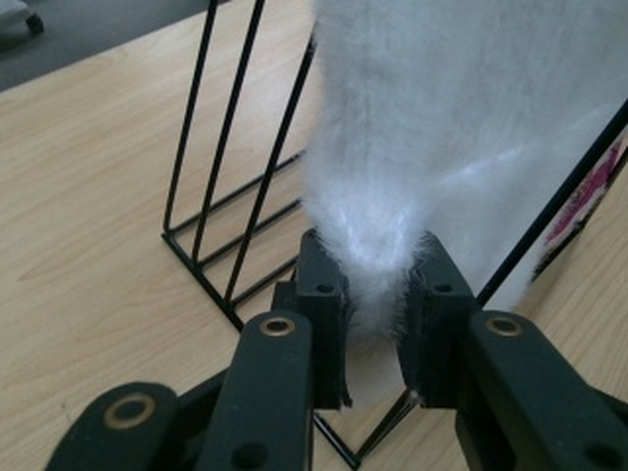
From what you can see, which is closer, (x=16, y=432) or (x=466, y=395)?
(x=466, y=395)

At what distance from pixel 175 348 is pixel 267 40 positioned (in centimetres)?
28.8

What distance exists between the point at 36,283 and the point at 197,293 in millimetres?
90

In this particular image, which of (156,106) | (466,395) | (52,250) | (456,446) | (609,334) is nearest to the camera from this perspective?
(466,395)

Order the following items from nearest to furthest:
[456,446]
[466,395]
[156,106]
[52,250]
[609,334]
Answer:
[466,395] < [456,446] < [609,334] < [52,250] < [156,106]

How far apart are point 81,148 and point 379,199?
279mm

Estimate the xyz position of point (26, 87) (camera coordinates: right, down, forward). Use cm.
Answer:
(-23.0, -11.9, 34.3)

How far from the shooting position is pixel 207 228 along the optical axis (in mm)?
254

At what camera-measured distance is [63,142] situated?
0.995 feet

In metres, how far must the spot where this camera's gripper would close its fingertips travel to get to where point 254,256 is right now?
0.138

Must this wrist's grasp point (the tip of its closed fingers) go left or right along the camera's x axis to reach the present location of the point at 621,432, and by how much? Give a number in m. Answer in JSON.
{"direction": "right", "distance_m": 0.022}

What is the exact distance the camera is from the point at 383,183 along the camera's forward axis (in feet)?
0.295

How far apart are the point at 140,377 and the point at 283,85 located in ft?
0.785

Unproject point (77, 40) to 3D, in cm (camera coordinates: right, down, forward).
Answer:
(-82.8, -68.4, 149.6)

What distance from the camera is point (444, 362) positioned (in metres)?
0.077

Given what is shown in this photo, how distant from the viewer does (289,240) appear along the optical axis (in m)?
0.249

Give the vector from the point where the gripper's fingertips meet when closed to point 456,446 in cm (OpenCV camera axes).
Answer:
(5.0, 8.4, 7.0)

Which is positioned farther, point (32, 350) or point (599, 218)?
point (599, 218)

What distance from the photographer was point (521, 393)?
0.172 feet

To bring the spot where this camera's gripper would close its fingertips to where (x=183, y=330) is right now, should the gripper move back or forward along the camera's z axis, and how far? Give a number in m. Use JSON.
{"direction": "forward", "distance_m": 0.103}

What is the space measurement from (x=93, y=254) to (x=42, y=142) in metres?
0.117

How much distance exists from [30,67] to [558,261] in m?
1.673

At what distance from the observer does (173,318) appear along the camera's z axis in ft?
0.723

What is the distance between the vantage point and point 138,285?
9.15 inches

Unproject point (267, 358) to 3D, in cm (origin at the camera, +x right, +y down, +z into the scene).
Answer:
(-0.7, 1.8, 6.2)

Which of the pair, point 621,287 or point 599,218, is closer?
point 621,287

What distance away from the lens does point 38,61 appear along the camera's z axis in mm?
1418
